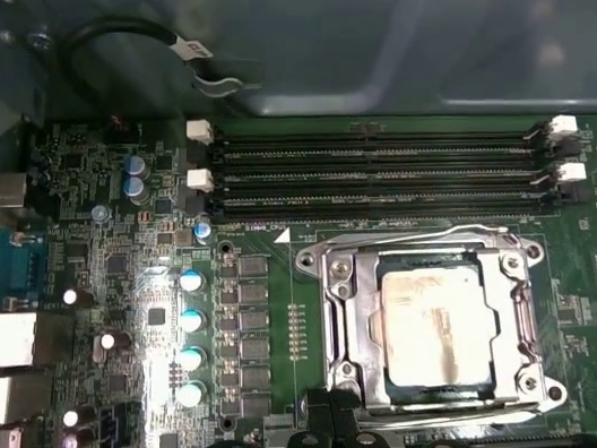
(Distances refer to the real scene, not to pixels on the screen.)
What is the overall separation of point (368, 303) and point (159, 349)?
0.266ft

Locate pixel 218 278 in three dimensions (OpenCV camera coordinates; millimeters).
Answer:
(-31, 22, 177)

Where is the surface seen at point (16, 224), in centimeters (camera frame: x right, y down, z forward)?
(-11.0, 0.0, 17.4)

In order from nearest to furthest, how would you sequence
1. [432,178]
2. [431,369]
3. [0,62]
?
[0,62] < [431,369] < [432,178]

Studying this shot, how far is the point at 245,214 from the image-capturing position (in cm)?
18.2

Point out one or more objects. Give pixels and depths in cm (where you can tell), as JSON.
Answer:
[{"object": "thin wire locking lever", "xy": [417, 237]}, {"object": "green motherboard", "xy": [113, 302], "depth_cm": 17.2}, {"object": "silvery cpu cover", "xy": [340, 313], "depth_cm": 17.1}]

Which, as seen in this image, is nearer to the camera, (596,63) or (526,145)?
(596,63)

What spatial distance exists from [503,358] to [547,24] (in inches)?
4.64

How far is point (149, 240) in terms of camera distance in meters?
0.18

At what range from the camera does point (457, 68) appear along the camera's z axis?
0.17 m

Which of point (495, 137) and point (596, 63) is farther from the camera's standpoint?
point (495, 137)

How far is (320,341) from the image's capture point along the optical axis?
172 mm

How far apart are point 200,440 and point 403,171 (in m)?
0.13

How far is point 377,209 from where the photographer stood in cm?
18.5

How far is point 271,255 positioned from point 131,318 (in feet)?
0.19

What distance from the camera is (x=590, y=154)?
0.20 metres

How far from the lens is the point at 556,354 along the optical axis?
0.18 m

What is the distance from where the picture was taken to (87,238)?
0.18 meters
